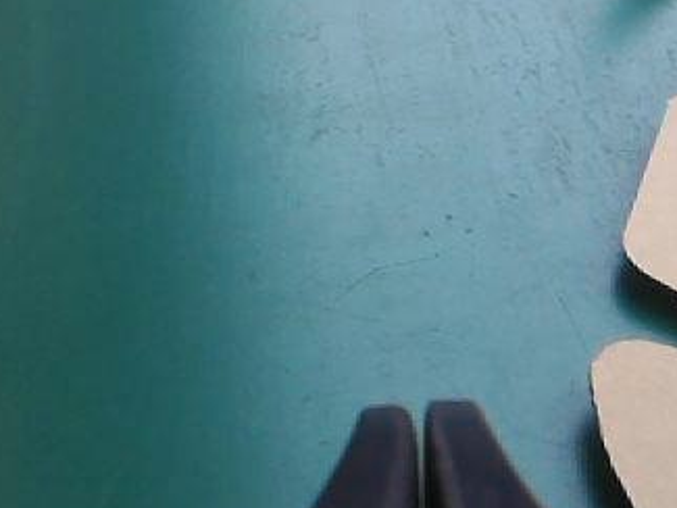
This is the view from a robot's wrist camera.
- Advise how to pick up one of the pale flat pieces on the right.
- Move right until the whole piece is in view, then grip it gently by opposite edges.
- Any idea how far the spot at (65, 219) is from pixel (638, 21) (millimeters)? Return JSON.
- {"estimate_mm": 298}
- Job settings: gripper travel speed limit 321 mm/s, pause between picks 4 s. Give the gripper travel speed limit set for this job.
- The gripper travel speed limit is 321 mm/s.
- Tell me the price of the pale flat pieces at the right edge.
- Can't tell from the photo.
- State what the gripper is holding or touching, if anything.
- The gripper does not appear to be holding anything; its dark fingertips are over a bare patch of the teal surface.
